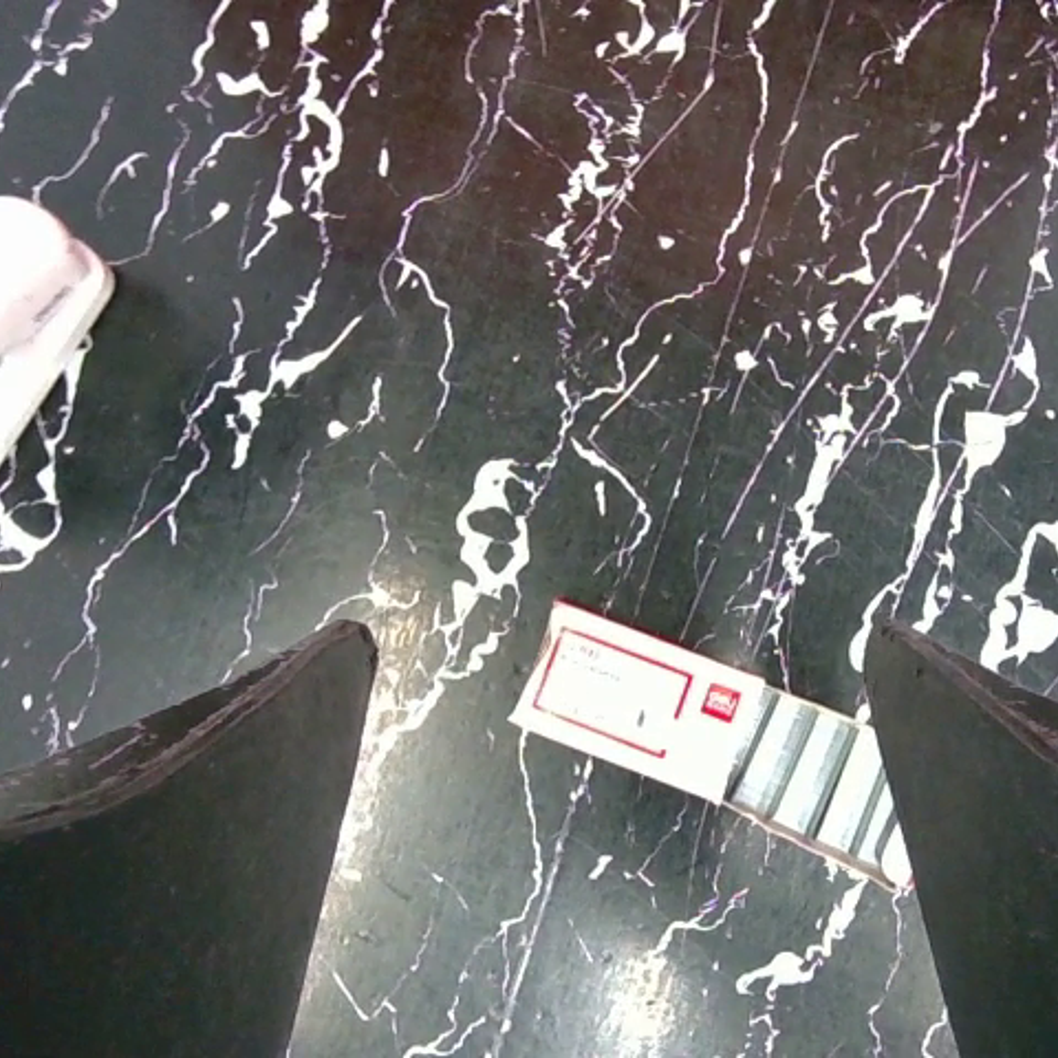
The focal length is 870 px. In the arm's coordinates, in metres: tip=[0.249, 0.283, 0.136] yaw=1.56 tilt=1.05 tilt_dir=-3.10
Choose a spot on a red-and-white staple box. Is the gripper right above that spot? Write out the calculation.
Red-and-white staple box: at (627, 686)
Spot straight below the gripper: (656, 670)
Offset right in the image ≈ -0.009 m
Offset up in the image ≈ -0.005 m
Image right, in the arm's axes = (cos(yaw), sin(yaw)) = (cos(1.56), sin(1.56)) = (0.011, 1.000)
Image up, in the arm's axes = (-sin(yaw), cos(yaw)) = (-1.000, 0.011)
Move = offset right · image right + offset up · image up = -0.009 · (0.011, 1.000) + (-0.005) · (-1.000, 0.011) = (0.005, -0.009) m
New position = tip + move = (0.249, 0.283) + (0.005, -0.009) = (0.254, 0.274) m
Distance to move = √(0.005² + (-0.009)²) = 0.010 m
Lined up (within 0.02 m)? 0.010 < 0.02, so yes
